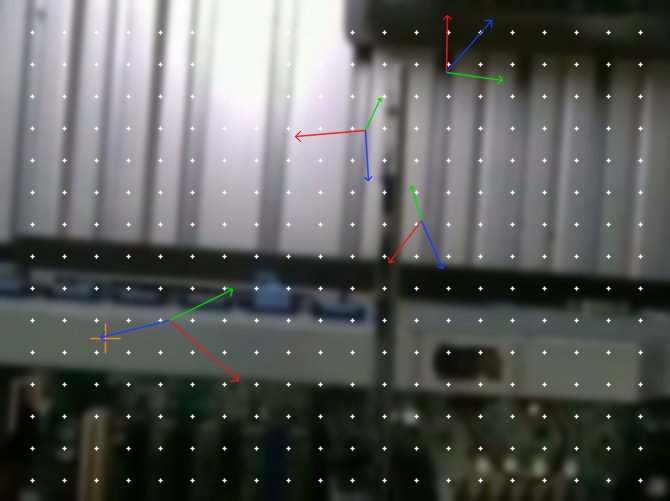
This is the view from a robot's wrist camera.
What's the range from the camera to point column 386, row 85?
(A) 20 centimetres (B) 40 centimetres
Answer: B
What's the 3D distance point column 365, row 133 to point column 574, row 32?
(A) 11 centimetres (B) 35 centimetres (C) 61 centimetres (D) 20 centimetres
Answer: A
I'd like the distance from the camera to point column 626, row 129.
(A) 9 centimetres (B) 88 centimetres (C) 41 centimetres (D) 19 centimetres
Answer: C
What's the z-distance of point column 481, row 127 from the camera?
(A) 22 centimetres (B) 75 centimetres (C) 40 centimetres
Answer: C
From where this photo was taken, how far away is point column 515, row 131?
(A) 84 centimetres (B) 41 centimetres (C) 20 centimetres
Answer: B
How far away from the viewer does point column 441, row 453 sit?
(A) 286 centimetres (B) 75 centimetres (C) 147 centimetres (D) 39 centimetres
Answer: D
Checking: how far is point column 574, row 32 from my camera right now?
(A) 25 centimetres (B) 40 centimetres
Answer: B
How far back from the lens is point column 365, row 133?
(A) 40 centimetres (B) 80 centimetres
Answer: A
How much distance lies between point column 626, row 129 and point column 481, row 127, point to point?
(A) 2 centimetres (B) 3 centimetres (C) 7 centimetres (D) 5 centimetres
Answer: C
